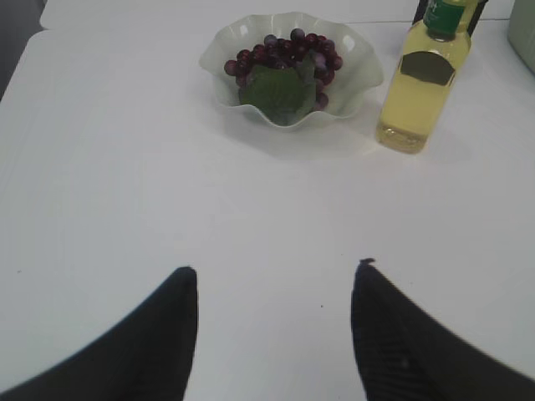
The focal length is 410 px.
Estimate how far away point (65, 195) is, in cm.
42.0
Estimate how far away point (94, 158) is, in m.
0.453
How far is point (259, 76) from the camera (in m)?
0.444
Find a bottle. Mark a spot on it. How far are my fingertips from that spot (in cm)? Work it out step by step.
Where the fingertips would meet: pixel (275, 295), depth ≈ 12.0 cm
Bottle: pixel (437, 45), depth ≈ 38.3 cm
Forward = object depth - fingertip depth = 38.3 - 12.0 = 26.3 cm
Right of the fingertips ≈ 15.4 cm
Down from the fingertips ≈ -16.3 cm
Total distance = sqrt(forward^2 + right^2 + down^2) = sqrt(26.3^2 + 15.4^2 + (-16.3)^2) = 34.6 cm
